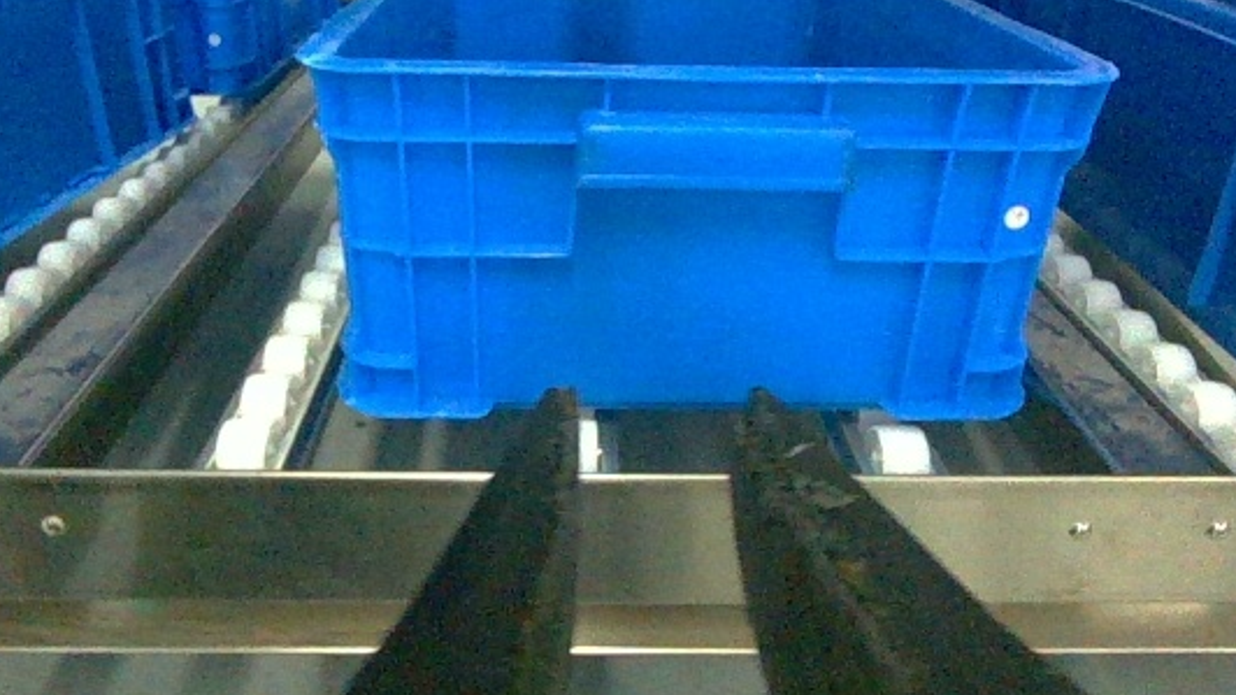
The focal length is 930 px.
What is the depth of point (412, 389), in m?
0.411
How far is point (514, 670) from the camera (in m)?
0.068
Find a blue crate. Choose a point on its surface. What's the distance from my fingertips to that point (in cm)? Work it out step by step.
Where the fingertips would meet: at (664, 445), depth ~ 10.1 cm
Blue crate: at (663, 168), depth ~ 35.2 cm
Ahead = object depth - fingertip depth = 35.2 - 10.1 = 25.1 cm
Right of the fingertips ~ 2.2 cm
Down from the fingertips ~ -4.8 cm
Total distance = sqrt(ahead**2 + right**2 + down**2) = sqrt(25.1**2 + 2.2**2 + (-4.8)**2) = 25.6 cm
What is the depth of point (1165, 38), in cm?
55.8
